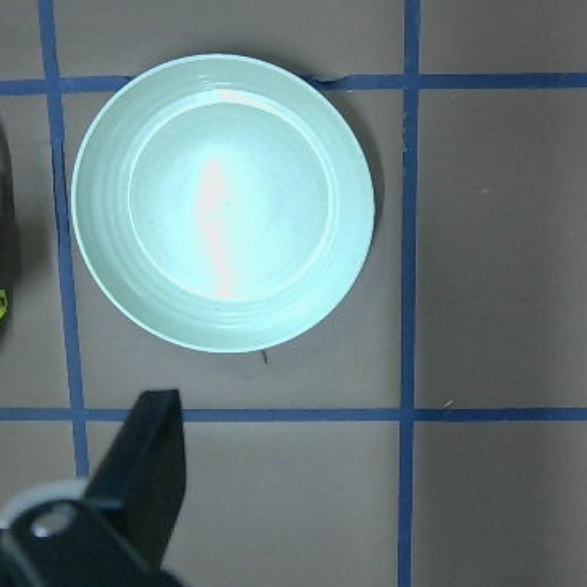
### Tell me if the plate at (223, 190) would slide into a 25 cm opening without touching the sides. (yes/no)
yes

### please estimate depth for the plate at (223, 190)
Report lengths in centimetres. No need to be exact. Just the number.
51

